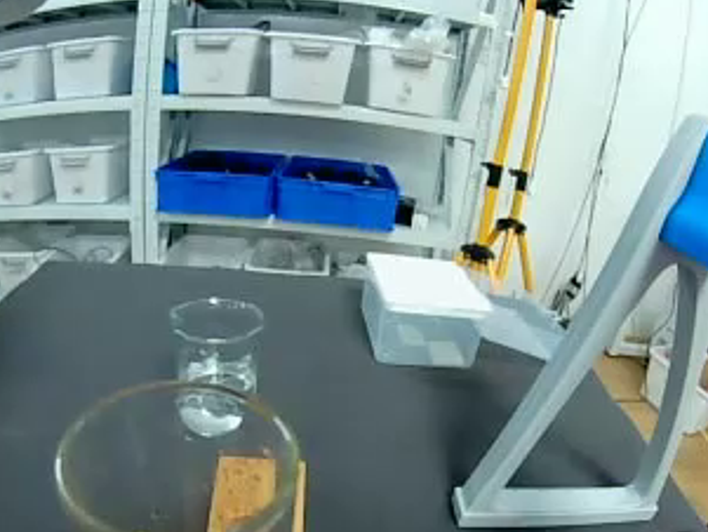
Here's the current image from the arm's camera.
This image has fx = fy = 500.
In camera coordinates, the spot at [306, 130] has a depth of 2.20 metres.
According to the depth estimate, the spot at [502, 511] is 0.28 metres from the camera.
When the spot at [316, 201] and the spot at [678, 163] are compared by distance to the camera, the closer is the spot at [678, 163].
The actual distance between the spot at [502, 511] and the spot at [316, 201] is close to 1.47 metres.
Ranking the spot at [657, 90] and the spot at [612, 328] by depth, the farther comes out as the spot at [657, 90].
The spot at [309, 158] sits 2.20 metres from the camera.
